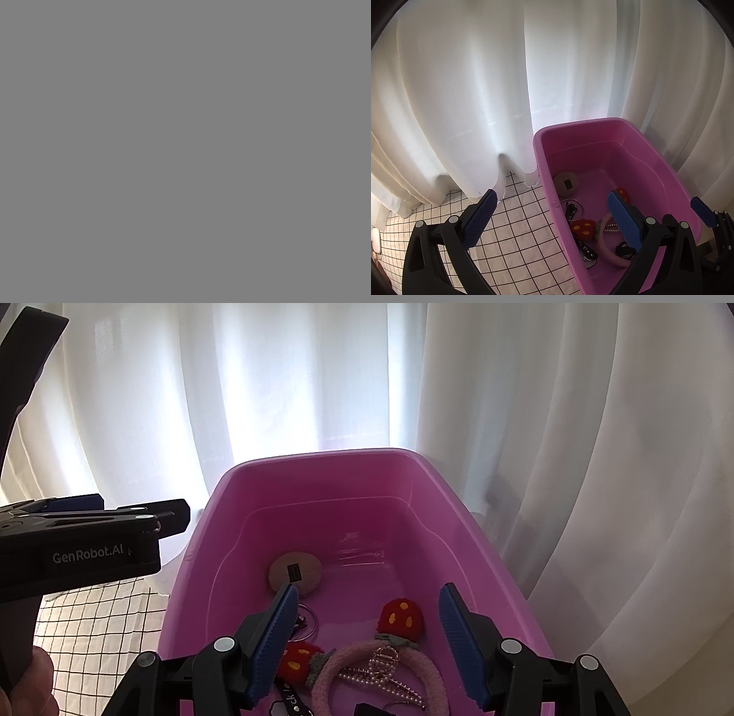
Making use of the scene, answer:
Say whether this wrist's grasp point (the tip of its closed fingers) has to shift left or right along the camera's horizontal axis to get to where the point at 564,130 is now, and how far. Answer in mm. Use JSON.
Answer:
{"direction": "right", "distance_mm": 27}

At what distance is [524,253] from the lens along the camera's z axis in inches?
10.49

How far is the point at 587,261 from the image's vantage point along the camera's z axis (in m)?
0.240

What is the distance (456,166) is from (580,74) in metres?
0.313

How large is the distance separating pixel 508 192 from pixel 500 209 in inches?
2.22

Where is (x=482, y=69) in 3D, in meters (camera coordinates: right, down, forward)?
(-0.136, -0.158, 0.211)

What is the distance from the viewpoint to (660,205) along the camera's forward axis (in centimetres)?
23.2

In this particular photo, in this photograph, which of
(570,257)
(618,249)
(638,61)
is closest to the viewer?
(570,257)

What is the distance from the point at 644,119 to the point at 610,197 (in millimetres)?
337

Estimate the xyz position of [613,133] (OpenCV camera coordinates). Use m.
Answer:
(0.162, -0.047, 0.340)

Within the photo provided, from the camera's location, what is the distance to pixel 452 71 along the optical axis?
144 mm

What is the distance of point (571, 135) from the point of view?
0.311 m

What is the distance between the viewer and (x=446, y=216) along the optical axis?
0.307 metres

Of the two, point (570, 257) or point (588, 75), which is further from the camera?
point (588, 75)

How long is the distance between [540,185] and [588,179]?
0.146m

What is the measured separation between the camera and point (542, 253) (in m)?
0.268

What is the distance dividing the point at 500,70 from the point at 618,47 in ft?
0.946

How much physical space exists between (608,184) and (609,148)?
0.114 meters

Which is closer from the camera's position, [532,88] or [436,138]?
[436,138]

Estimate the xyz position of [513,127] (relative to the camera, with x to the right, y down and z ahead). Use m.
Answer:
(-0.077, -0.047, 0.267)

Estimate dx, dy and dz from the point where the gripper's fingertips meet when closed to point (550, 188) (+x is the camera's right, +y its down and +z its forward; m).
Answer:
(-0.002, 0.018, 0.063)

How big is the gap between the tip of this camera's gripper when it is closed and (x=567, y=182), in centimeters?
23.1

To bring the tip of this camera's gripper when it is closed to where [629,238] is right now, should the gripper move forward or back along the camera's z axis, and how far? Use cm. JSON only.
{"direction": "back", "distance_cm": 6.7}

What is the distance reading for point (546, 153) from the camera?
30.8 cm

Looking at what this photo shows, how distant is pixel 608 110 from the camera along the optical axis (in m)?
0.355

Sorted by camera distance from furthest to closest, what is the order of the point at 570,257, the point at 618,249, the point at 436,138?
the point at 618,249 → the point at 436,138 → the point at 570,257

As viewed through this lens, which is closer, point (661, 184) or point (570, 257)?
point (570, 257)
